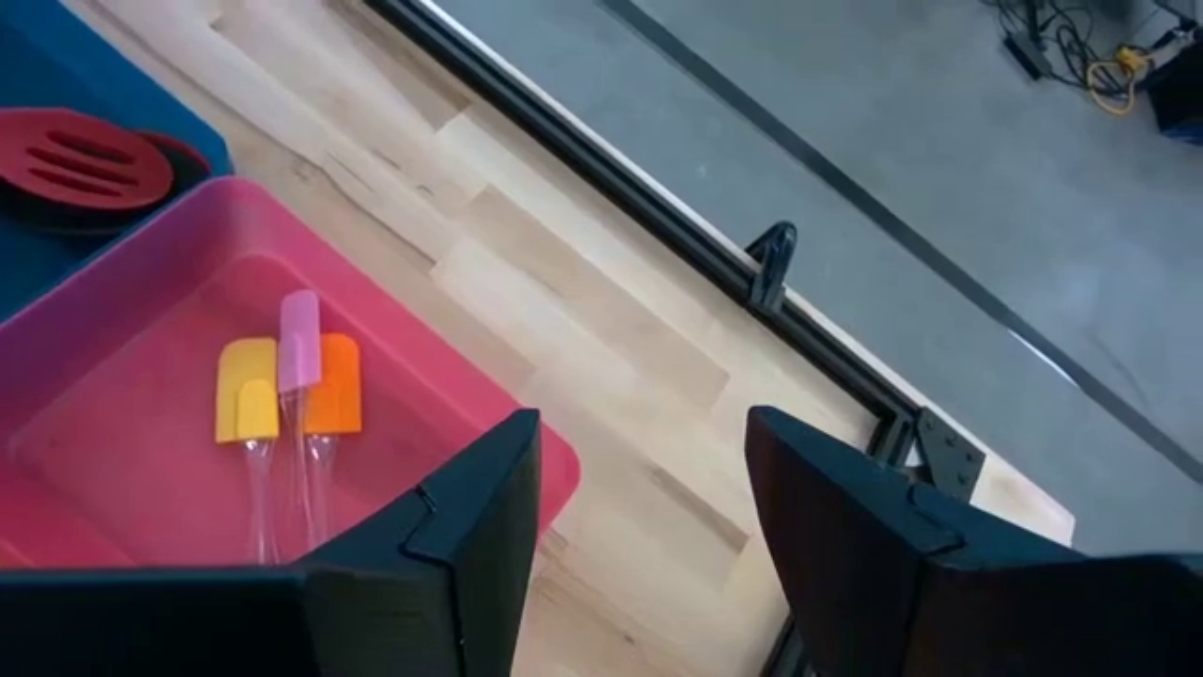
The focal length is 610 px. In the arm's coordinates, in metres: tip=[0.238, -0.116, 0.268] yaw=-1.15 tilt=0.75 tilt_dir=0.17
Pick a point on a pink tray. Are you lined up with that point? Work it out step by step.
Pink tray: at (123, 486)
Going straight down, the gripper lands at: (508, 527)
Offset right in the picture ≈ -0.206 m
Offset up in the picture ≈ 0.017 m
Picture right, in the arm's axes = (cos(yaw), sin(yaw)) = (cos(-1.15), sin(-1.15)) = (0.408, -0.913)
Picture up, in the arm's axes = (-sin(yaw), cos(yaw)) = (0.913, 0.408)
Move = offset right × picture right + offset up × picture up = -0.206 × (0.408, -0.913) + 0.017 × (0.913, 0.408) = (-0.069, 0.195) m
Target = tip + move = (0.238, -0.116) + (-0.069, 0.195) = (0.169, 0.079) m
Length of the move = √((-0.069)² + 0.195²) = 0.207 m
Lined up (within 0.02 m)? 0.207 ≥ 0.02, so no
